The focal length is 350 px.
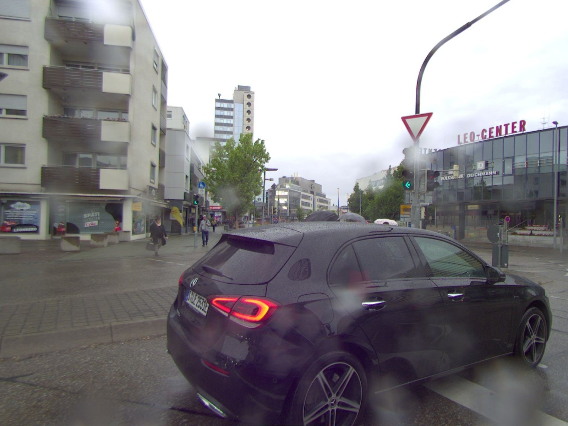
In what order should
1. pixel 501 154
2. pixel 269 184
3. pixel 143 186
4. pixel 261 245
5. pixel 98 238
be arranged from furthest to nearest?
1. pixel 501 154
2. pixel 269 184
3. pixel 143 186
4. pixel 98 238
5. pixel 261 245

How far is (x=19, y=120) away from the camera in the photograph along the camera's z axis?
20502mm

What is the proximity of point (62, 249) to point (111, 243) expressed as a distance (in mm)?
4186

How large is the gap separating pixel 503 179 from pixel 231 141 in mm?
28258

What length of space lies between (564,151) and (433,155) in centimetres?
3570

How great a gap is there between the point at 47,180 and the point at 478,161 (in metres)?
43.2

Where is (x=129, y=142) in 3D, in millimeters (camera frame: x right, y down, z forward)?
(-9374, -4124, 21361)

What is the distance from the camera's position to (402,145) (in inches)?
365

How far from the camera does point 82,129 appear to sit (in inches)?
833

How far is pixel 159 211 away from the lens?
1221 inches

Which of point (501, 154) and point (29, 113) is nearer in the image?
point (29, 113)

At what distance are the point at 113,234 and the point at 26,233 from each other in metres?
6.34

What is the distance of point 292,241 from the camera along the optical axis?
94.9 inches

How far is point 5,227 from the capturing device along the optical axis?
20.4 meters

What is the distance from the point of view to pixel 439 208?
61.1 metres

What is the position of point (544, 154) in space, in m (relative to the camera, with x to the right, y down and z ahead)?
(27.29, -5.84, 36.31)

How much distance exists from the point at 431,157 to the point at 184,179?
28373 mm

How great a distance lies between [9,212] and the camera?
67.0 feet

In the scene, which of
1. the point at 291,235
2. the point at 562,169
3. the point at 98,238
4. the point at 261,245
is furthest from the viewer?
the point at 562,169

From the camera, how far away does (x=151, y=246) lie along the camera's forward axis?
47.4 ft

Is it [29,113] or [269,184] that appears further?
[269,184]

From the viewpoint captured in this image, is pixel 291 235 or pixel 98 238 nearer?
pixel 291 235

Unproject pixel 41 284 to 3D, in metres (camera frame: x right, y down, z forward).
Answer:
(-14.25, 4.05, 20.68)
